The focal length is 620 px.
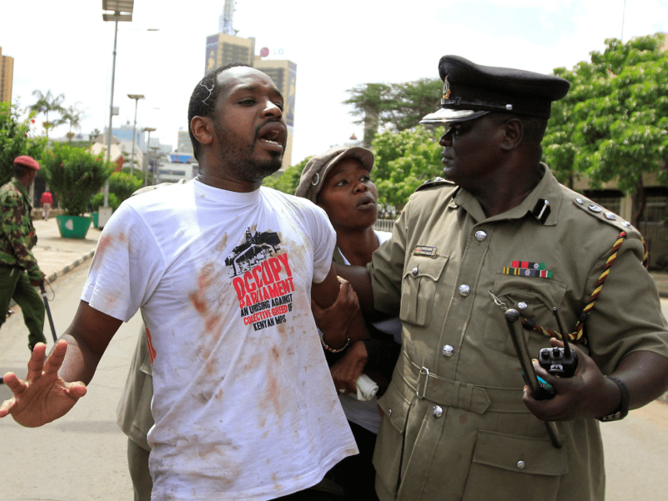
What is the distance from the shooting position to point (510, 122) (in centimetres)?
218

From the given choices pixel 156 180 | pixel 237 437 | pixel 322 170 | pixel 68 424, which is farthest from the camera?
pixel 156 180

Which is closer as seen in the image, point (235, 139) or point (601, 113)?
point (235, 139)

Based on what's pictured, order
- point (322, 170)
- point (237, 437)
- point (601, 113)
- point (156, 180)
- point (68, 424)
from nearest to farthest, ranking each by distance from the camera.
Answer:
point (237, 437), point (322, 170), point (68, 424), point (601, 113), point (156, 180)

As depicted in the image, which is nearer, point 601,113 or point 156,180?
point 601,113

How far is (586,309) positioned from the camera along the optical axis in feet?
6.43

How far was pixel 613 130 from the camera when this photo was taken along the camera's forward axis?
54.9ft

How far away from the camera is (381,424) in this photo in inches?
93.7

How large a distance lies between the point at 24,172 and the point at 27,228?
2.19 ft

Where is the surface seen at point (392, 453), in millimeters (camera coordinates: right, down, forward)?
(210, 724, 2205)

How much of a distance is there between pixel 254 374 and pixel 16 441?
140 inches

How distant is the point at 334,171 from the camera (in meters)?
3.11

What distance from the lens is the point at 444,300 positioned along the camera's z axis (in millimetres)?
2135

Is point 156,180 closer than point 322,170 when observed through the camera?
No

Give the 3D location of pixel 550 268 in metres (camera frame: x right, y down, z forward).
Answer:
(0.70, 0.06, 2.00)

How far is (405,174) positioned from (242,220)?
92.4ft

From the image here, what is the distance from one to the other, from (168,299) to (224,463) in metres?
0.50

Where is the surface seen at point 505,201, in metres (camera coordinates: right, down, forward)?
(0.61, -0.17, 2.21)

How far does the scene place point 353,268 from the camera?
268cm

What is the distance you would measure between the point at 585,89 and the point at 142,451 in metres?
19.2

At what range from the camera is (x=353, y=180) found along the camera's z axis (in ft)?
10.2

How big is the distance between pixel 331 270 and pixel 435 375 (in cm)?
60

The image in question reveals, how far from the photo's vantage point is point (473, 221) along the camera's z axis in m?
2.24
